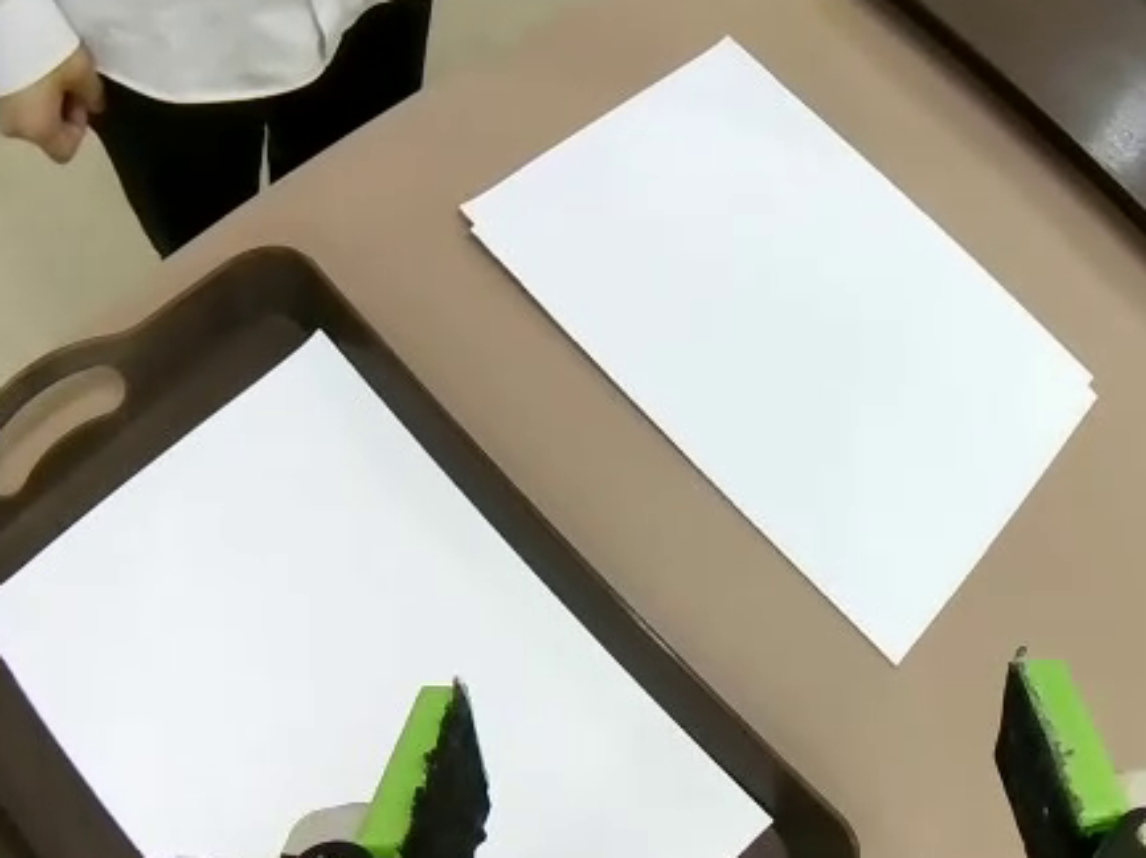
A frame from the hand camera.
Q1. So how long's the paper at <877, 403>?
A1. It comes to about 30.7 cm.

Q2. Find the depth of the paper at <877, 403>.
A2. About 48.8 cm from the camera.

